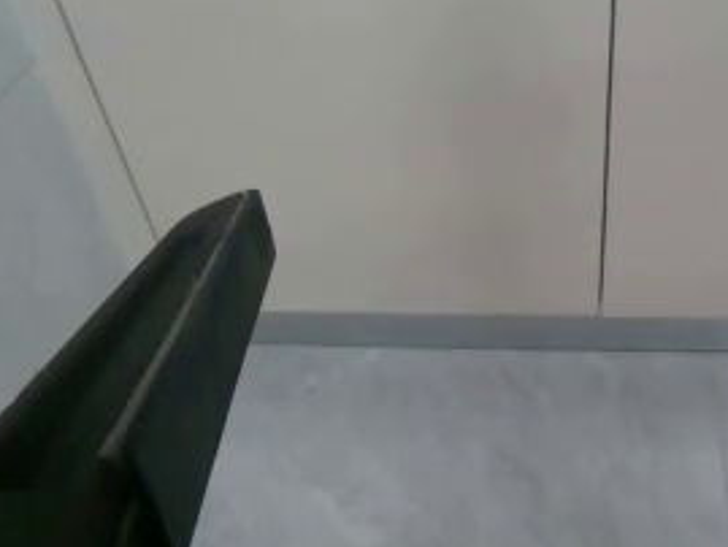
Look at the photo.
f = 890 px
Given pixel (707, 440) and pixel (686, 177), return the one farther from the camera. Pixel (707, 440)
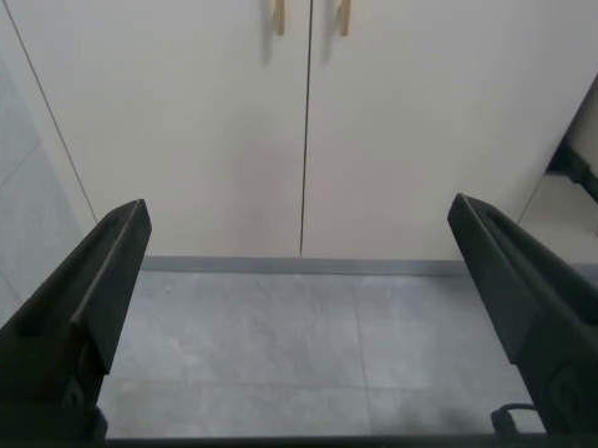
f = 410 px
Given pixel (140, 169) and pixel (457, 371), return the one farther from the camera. Pixel (457, 371)
